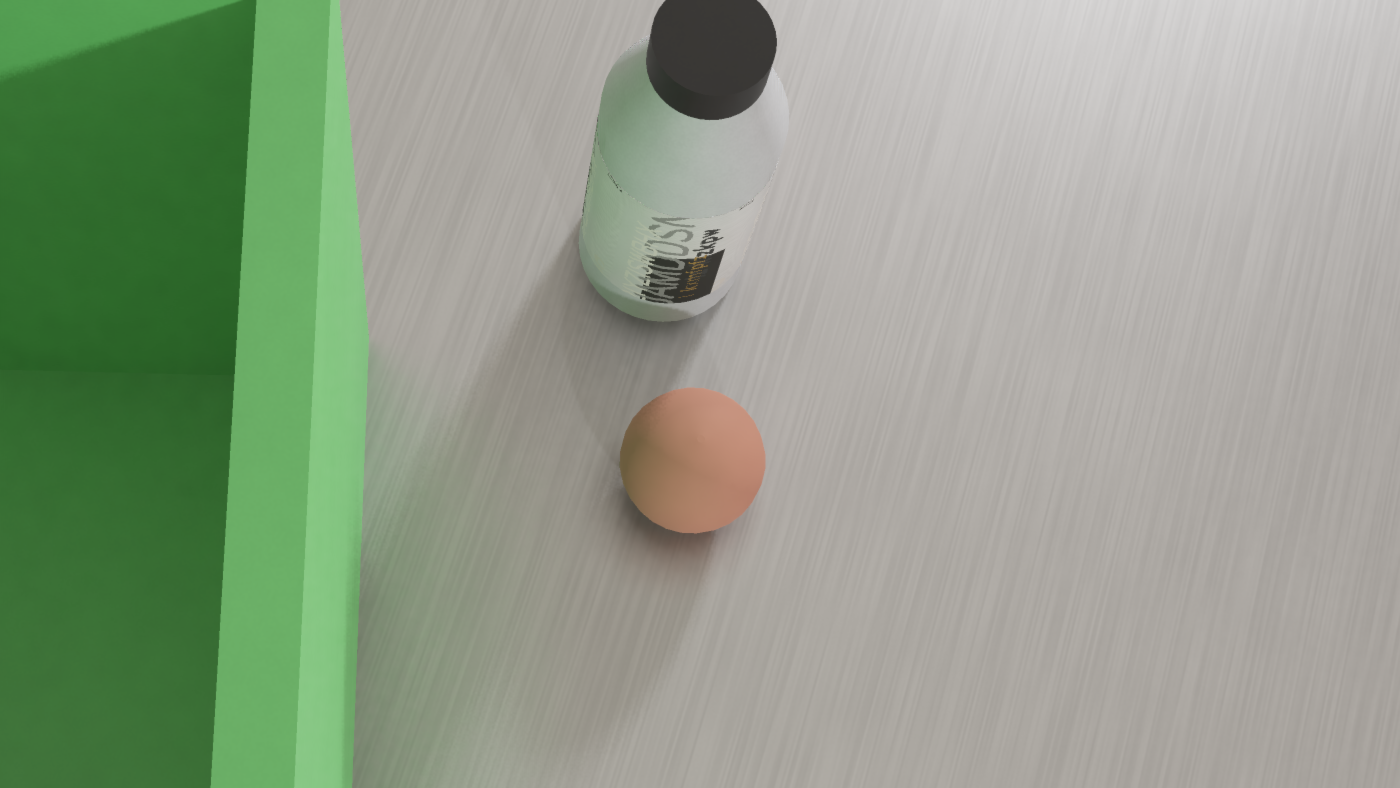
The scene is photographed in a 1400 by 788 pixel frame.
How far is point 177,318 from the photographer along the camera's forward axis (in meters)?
0.550

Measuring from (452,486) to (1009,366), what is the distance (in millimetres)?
166

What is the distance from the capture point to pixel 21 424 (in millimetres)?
582

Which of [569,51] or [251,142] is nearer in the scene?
[251,142]

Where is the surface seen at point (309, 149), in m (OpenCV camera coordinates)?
(-0.070, -0.044, 0.383)

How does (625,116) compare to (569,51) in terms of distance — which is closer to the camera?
(625,116)

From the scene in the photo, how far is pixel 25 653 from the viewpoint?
1.847 feet

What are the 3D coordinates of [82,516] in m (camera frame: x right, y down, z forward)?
(-0.167, 0.033, 0.576)

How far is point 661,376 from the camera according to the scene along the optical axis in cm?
61.1

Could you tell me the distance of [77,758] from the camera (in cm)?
55.6

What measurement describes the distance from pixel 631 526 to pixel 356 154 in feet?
0.448

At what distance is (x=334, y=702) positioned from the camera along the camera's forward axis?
18.35 inches

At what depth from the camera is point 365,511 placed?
58.9cm

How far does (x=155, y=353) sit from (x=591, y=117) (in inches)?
5.80

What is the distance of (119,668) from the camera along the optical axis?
564mm

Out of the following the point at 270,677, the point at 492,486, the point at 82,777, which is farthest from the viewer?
the point at 492,486

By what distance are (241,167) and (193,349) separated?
122 millimetres
